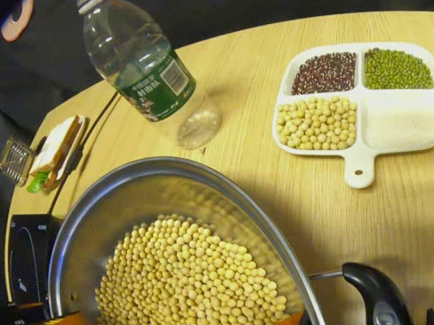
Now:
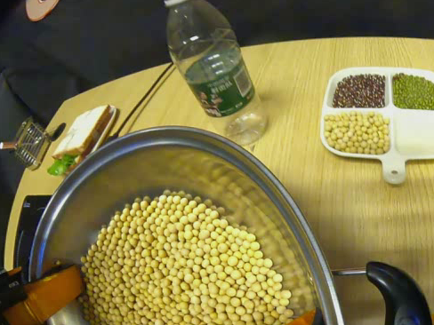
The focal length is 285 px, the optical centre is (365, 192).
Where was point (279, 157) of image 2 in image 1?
[231, 158]
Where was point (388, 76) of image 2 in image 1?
[359, 53]
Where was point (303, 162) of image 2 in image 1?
[257, 161]
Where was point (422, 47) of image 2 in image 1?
[403, 19]
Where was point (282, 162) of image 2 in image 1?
[234, 162]
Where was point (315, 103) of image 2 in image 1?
[274, 91]
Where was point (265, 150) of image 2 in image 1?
[216, 151]
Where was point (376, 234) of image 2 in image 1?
[340, 251]
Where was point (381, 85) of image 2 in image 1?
[350, 64]
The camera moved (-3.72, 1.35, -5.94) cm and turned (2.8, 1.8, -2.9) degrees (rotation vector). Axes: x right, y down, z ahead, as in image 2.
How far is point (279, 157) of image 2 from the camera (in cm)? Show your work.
In image 1: (231, 158)
Lens distortion: too large to triangulate
Depth ≈ 30.5 cm
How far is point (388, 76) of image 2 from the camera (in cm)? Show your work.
In image 1: (359, 53)
Lens distortion: too large to triangulate
Depth ≈ 34.8 cm
